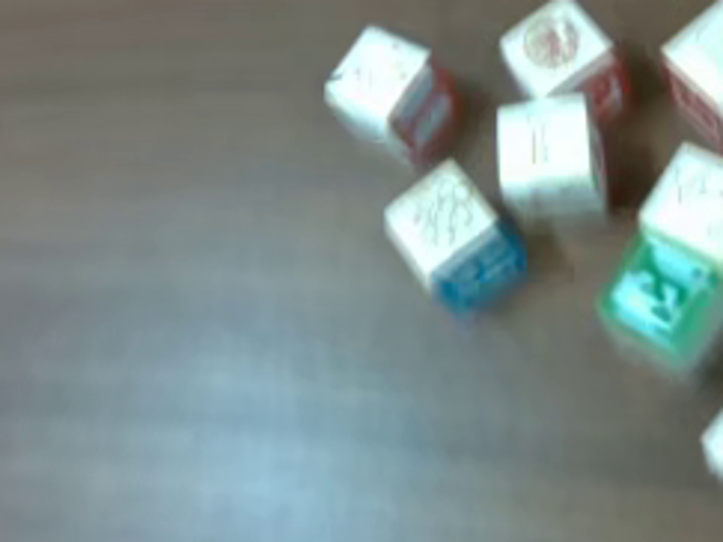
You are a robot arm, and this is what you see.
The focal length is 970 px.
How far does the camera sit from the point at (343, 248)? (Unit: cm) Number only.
36.4
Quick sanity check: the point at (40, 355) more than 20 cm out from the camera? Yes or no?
yes
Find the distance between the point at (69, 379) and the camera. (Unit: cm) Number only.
39.4
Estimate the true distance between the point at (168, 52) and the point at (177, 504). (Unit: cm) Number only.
19.8
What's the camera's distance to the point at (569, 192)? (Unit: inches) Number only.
12.1
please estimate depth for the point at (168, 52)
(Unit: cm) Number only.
44.3
